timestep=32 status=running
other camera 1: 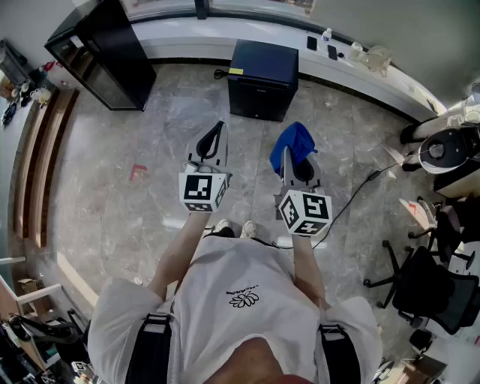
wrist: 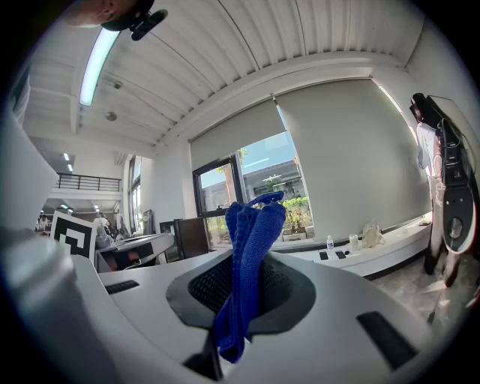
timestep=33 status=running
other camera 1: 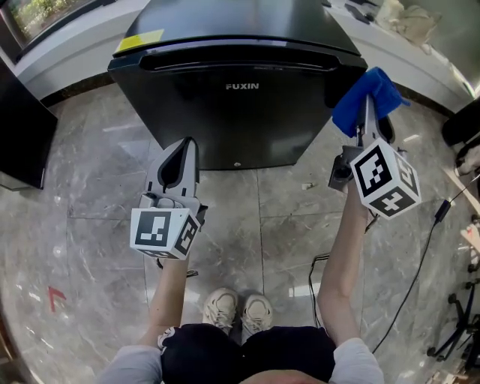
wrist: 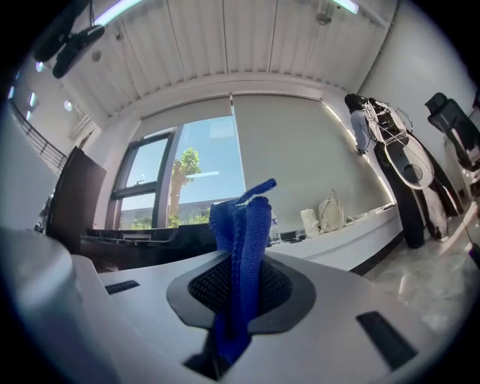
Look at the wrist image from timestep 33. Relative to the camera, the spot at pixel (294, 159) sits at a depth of 107 centimetres.
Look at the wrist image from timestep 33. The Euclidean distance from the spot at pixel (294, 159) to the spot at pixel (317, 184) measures 34 centimetres.
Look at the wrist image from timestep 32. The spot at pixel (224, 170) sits 182 centimetres from the camera.
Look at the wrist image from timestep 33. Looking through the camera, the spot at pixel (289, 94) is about 155 centimetres away.
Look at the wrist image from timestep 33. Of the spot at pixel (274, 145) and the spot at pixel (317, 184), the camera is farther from the spot at pixel (274, 145).
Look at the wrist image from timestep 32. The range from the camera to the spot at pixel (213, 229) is 192 centimetres.
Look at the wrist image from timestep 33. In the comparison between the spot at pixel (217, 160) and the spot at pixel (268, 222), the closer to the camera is the spot at pixel (268, 222).
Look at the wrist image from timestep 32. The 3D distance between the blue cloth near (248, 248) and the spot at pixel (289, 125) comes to 163 centimetres.
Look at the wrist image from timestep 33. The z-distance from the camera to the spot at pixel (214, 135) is 128 centimetres.
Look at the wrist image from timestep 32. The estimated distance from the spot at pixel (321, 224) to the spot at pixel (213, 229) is 165 centimetres.
